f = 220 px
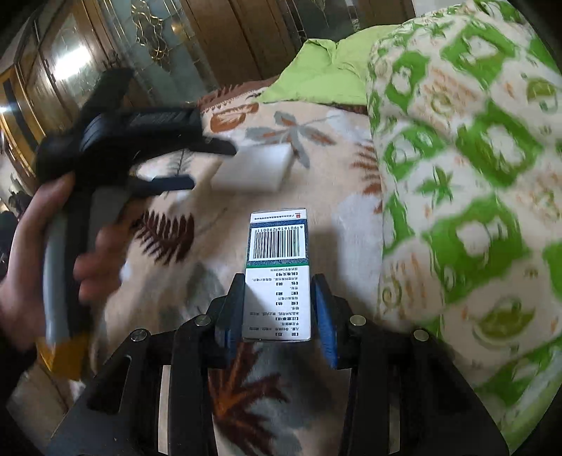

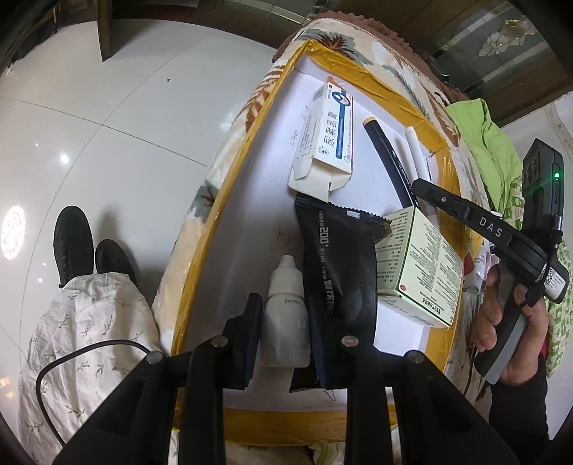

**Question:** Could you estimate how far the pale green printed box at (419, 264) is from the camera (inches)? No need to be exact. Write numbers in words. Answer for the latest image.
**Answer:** Five inches

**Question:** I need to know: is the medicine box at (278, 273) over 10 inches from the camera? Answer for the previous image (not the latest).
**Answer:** No

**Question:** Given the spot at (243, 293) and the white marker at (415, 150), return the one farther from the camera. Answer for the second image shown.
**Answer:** The white marker at (415, 150)

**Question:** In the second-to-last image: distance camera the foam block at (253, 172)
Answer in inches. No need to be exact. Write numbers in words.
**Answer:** Nine inches

